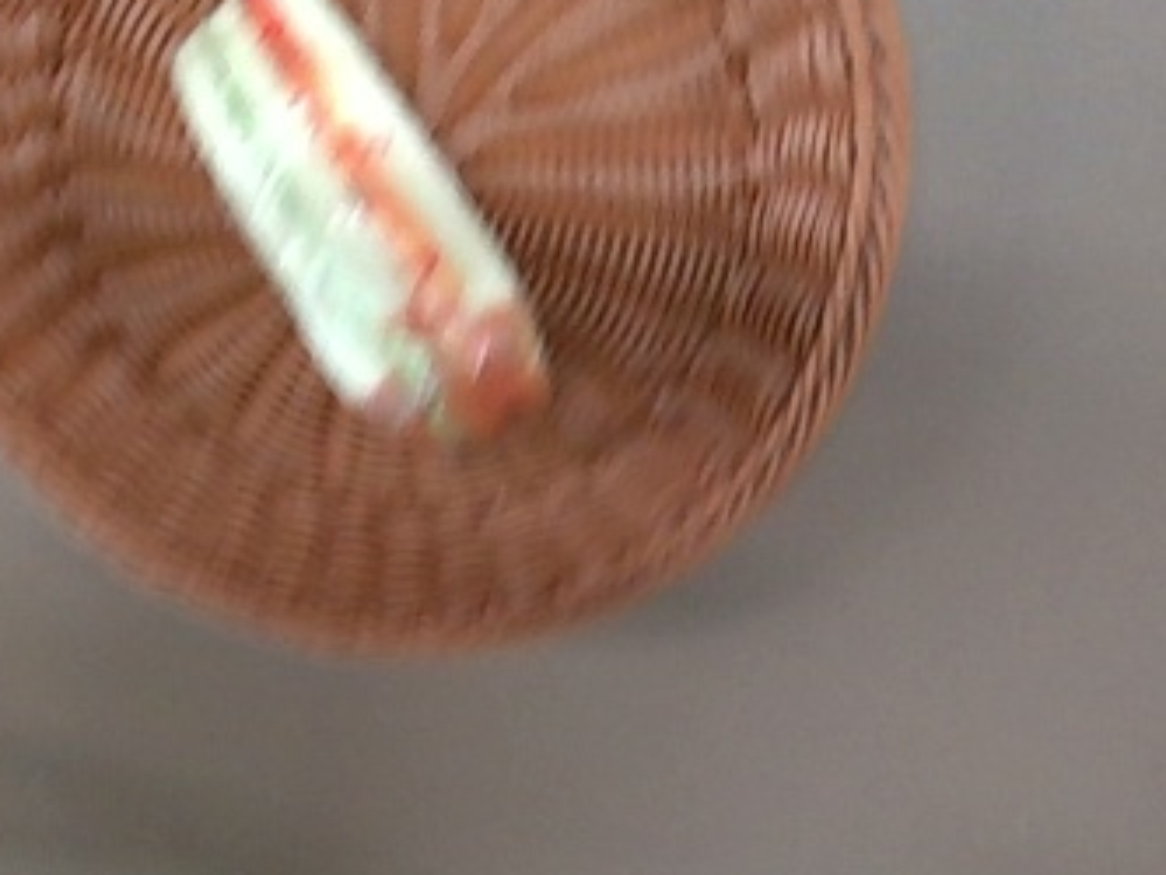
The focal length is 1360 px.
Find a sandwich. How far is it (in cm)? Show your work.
Location: (351, 197)
Endpoints: (264, 261), (440, 153)
Size in pixels = √((440 - 264)² + (261 - 153)²) = 206 px
Physical size ≈ 5.3 cm
Depth = focal length · physical size / size in pixels = 1360 · 5.3 / 206 = 35.0 cm
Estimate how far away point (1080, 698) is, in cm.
49.8
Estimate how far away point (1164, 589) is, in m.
0.478
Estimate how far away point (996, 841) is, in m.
0.528
